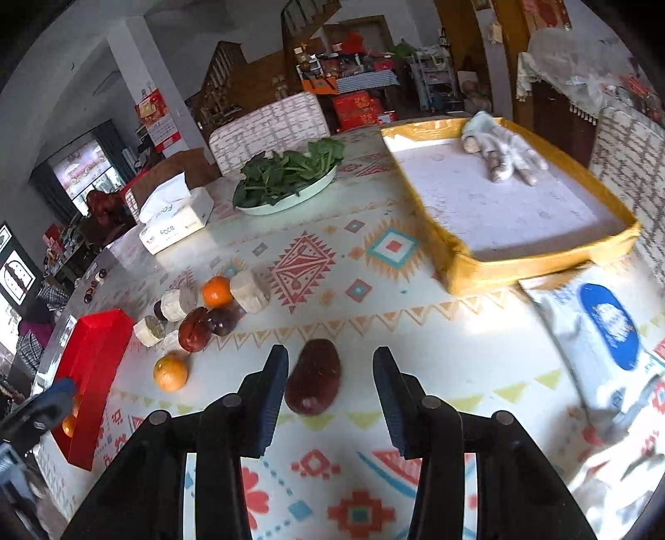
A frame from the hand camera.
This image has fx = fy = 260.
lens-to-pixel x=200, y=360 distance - 20.8cm
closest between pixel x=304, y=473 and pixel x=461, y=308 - Pixel x=304, y=473
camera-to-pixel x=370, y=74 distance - 187.3cm
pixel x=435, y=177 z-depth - 27.7cm
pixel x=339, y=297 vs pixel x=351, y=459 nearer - Pixel x=351, y=459
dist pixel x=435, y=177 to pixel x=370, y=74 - 257.5cm
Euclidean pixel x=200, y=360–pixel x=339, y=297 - 14.1cm
